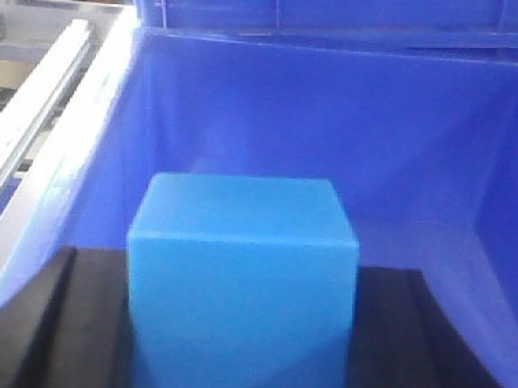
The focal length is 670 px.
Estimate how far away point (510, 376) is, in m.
0.481
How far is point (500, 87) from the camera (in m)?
0.574
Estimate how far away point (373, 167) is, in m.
0.617
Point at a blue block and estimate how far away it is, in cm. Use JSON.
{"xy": [243, 263], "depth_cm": 9.9}
